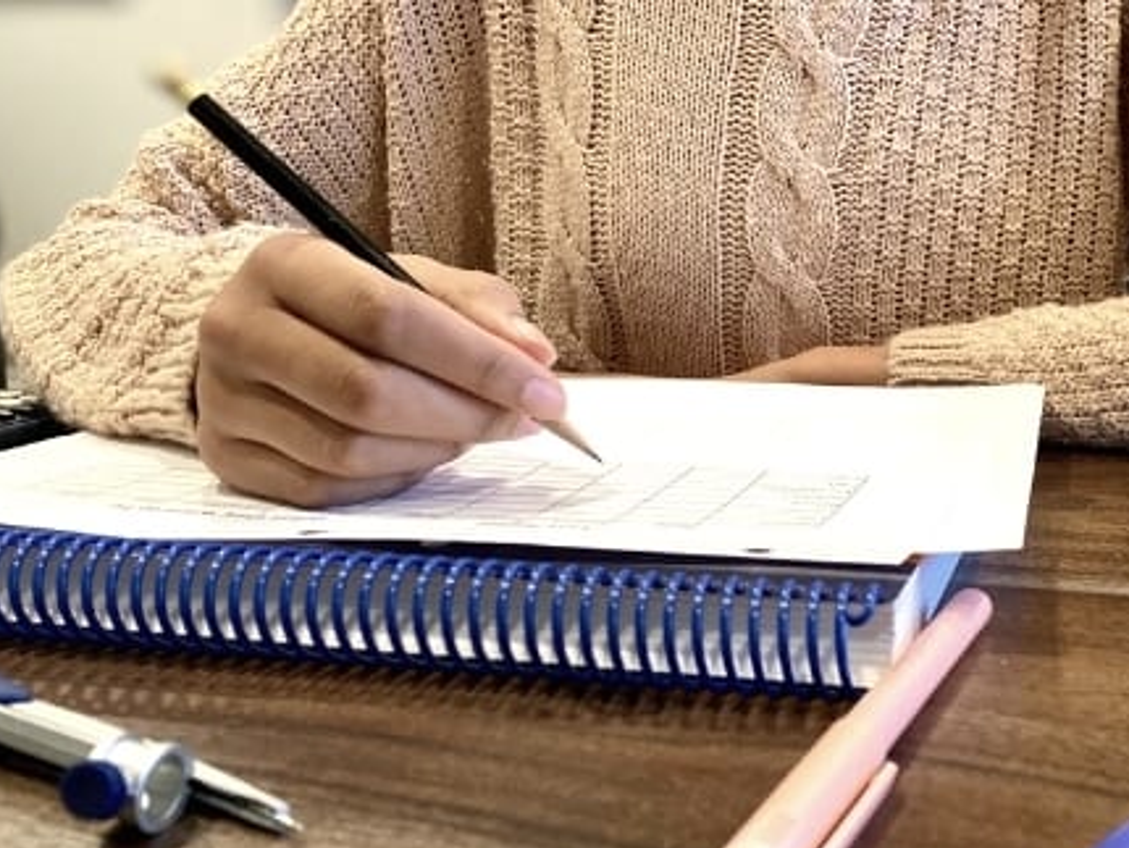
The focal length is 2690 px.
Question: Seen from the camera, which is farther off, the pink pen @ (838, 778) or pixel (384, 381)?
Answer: pixel (384, 381)

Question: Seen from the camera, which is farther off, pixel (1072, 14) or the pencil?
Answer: pixel (1072, 14)

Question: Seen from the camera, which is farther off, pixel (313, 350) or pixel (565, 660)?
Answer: pixel (313, 350)

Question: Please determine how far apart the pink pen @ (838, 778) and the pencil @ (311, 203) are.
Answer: 29.6 centimeters

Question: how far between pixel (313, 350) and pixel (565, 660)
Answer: 15.6 centimeters

